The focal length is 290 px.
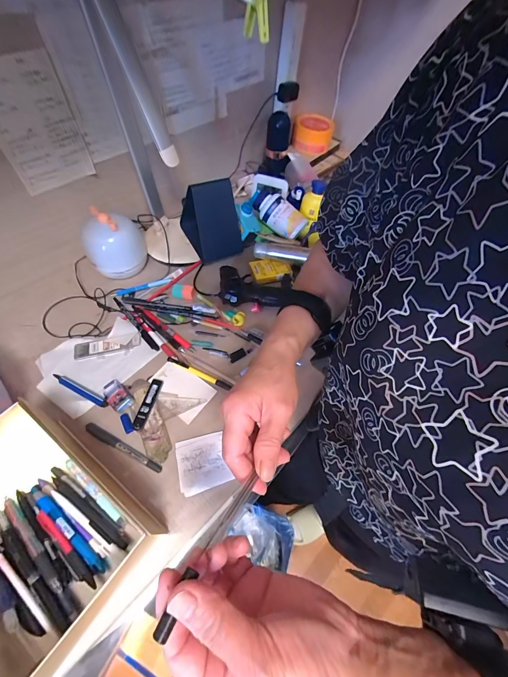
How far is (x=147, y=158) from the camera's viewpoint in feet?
2.048

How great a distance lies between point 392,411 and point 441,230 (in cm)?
11.5

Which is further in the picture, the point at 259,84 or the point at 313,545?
the point at 313,545

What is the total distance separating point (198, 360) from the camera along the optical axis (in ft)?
1.709

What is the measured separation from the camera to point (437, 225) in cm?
17.6

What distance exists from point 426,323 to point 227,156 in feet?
2.397

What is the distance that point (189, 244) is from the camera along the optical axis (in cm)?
66.2

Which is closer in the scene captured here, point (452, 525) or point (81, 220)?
point (452, 525)

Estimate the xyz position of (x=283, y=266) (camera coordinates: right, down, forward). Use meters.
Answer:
(0.065, -0.157, 0.635)

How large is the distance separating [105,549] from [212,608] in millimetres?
280

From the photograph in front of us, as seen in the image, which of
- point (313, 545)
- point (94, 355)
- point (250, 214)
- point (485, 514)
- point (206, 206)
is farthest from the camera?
point (313, 545)

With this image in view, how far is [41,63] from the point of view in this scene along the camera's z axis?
0.434 metres

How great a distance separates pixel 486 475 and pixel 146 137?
2.391 ft

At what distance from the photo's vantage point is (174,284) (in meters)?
0.614

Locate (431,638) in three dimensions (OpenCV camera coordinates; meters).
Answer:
(0.118, 0.198, 0.192)

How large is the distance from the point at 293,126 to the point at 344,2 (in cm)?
24.9

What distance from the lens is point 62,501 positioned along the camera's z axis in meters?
0.380

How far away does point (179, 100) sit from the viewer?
1.906 feet

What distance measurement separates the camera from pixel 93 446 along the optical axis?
16.95 inches

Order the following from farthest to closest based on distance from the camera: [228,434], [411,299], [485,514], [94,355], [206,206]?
[206,206]
[94,355]
[228,434]
[411,299]
[485,514]

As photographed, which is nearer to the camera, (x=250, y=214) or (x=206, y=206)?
(x=206, y=206)

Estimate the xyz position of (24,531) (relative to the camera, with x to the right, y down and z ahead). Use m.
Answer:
(-0.285, 0.239, 0.361)

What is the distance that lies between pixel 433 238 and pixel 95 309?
1.911 feet
